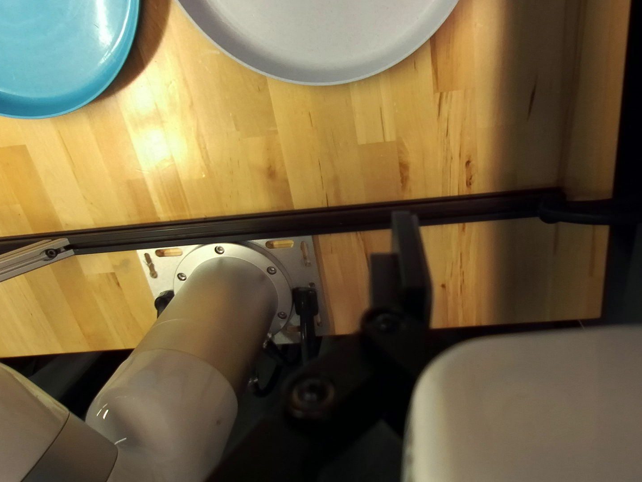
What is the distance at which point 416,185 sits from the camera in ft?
1.434

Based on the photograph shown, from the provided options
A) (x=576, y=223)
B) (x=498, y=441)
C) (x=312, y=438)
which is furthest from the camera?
(x=576, y=223)

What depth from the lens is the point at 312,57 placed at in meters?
0.396

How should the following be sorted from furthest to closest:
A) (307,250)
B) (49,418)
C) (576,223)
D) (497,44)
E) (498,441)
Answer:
(307,250) → (576,223) → (497,44) → (49,418) → (498,441)

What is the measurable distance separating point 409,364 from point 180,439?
263mm

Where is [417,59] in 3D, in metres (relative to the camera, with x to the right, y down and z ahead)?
(0.080, -0.151, 0.387)

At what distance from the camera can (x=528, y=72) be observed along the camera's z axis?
0.378 m

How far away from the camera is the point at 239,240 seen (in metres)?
0.485

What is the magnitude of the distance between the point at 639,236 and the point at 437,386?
20.93 inches

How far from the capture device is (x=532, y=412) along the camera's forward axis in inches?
2.54

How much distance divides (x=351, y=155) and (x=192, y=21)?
0.551 feet

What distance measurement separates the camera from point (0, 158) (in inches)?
19.16

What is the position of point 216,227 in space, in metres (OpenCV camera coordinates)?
(-0.104, -0.014, 0.483)

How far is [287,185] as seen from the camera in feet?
1.496

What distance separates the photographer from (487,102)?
393 millimetres

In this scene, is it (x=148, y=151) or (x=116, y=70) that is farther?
(x=148, y=151)

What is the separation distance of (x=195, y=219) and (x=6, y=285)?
0.251 metres

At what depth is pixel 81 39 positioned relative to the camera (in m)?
0.417

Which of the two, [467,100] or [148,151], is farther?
[148,151]

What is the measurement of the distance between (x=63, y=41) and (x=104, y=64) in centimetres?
3.9

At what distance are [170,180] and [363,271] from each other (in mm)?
211

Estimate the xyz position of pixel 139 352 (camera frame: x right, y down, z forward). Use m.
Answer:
(-0.135, 0.083, 0.365)
